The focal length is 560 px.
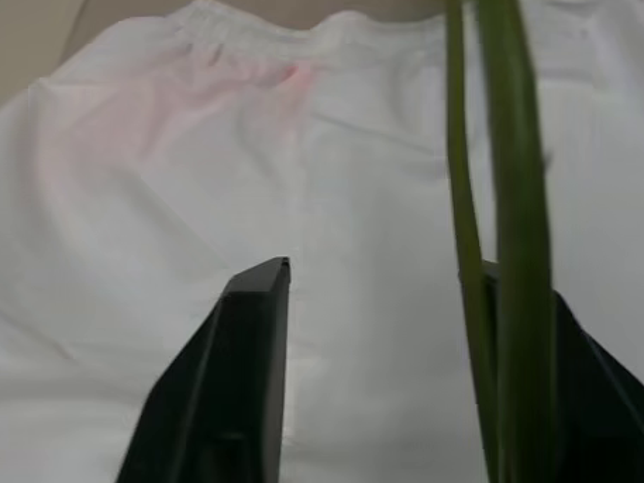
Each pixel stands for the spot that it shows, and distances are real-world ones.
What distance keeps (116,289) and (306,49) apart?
0.494 feet

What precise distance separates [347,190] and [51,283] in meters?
0.136

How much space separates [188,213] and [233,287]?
0.584 feet

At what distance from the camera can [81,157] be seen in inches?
10.94

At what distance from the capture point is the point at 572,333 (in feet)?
0.252

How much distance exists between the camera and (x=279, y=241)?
0.760 ft

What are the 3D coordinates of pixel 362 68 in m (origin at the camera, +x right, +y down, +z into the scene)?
(0.019, -0.083, 0.265)

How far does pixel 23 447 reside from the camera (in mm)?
199

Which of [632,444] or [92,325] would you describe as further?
[92,325]

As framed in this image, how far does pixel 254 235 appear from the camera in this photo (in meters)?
0.238

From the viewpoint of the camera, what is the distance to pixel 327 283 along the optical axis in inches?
8.65

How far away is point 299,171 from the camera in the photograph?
0.243m

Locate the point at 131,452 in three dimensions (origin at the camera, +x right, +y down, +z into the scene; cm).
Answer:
(-2.2, 2.4, 6.3)

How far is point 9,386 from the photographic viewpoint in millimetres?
211

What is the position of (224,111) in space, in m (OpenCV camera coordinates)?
(-0.049, -0.065, 0.276)

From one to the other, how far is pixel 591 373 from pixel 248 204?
189 millimetres

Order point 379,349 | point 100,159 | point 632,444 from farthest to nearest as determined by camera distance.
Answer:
point 100,159, point 379,349, point 632,444

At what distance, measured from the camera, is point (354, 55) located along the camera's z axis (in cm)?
27.2

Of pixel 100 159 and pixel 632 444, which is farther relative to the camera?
pixel 100 159

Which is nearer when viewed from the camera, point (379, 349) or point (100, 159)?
point (379, 349)

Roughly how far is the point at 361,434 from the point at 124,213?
150mm

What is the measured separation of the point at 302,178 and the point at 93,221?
101 millimetres

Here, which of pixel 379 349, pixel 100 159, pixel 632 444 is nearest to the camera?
pixel 632 444
